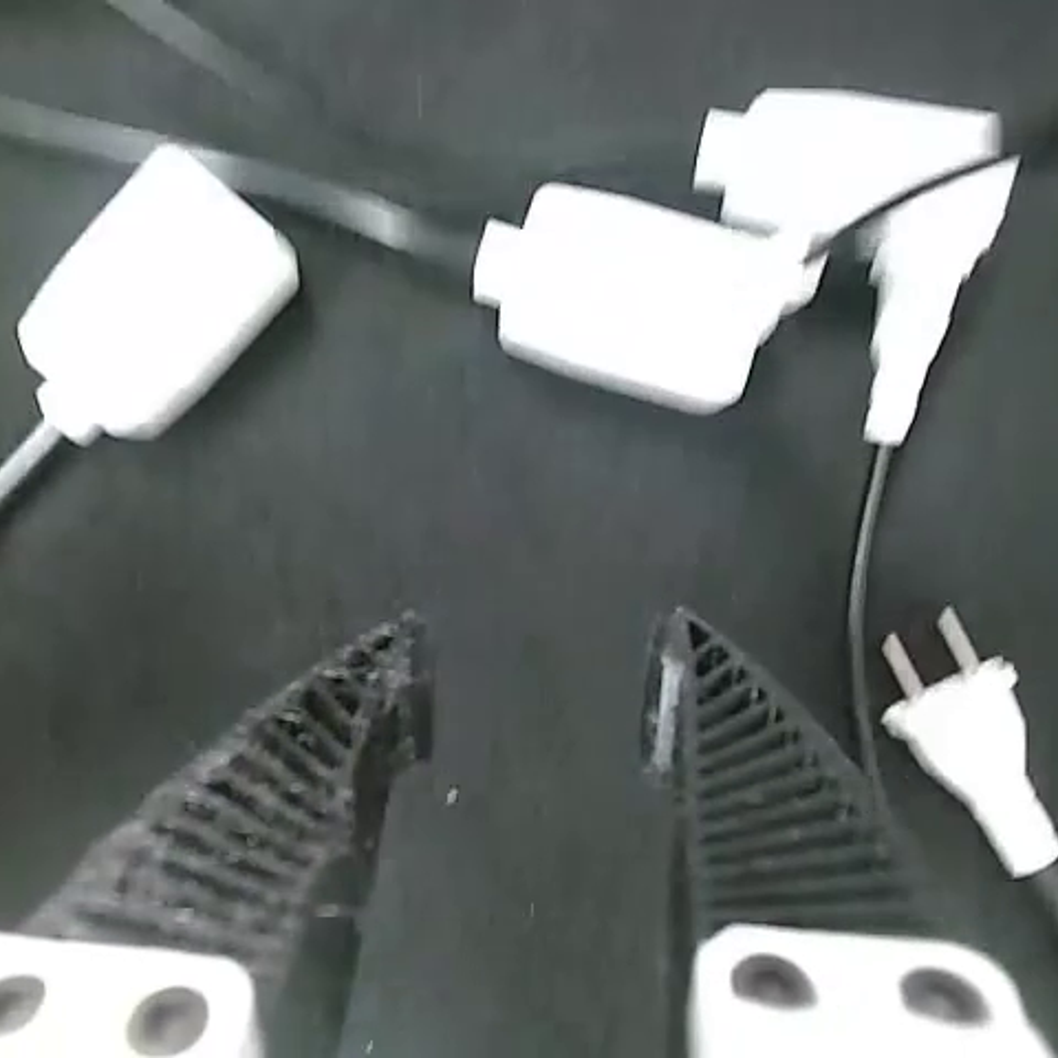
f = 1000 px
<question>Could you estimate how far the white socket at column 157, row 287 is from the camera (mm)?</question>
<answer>Somewhere near 190 mm.</answer>
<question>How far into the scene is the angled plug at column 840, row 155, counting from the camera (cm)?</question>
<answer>Roughly 18.5 cm.</answer>
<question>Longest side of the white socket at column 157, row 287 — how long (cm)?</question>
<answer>Estimated 5.9 cm.</answer>
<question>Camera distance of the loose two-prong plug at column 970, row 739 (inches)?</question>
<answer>It's roughly 7.9 in from the lens.</answer>
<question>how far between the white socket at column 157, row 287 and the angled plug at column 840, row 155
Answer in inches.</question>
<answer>~5.1 in</answer>
